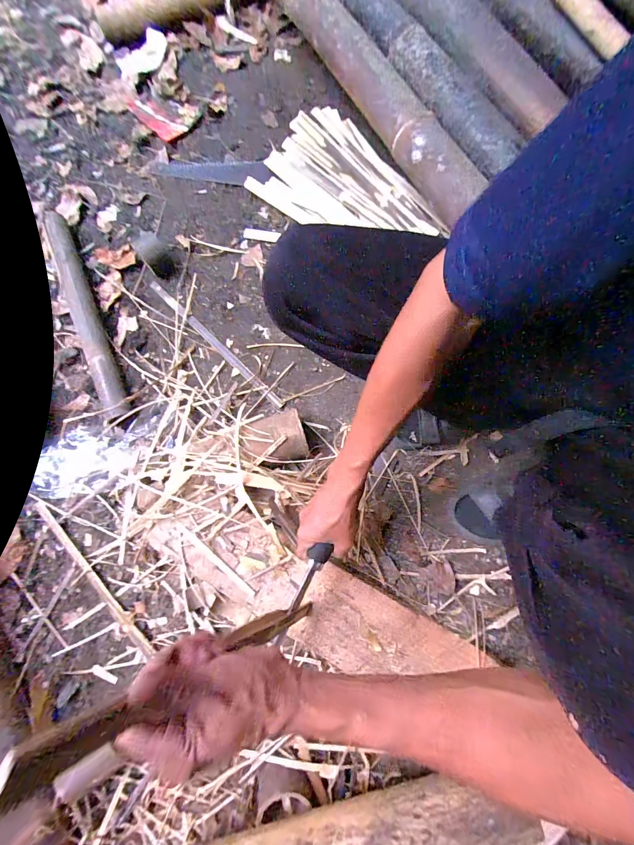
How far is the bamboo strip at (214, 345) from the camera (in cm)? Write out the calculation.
Opposite edges: (149, 280), (281, 407)
Actual size ≈ 35.8 cm
Size in pixels = √((281 - 149)² + (407 - 280)²) = 183 px
Focal length ≈ 330 px
Depth = focal length × actual size / size in pixels = 330 × 35.8 / 183 = 64.6 cm
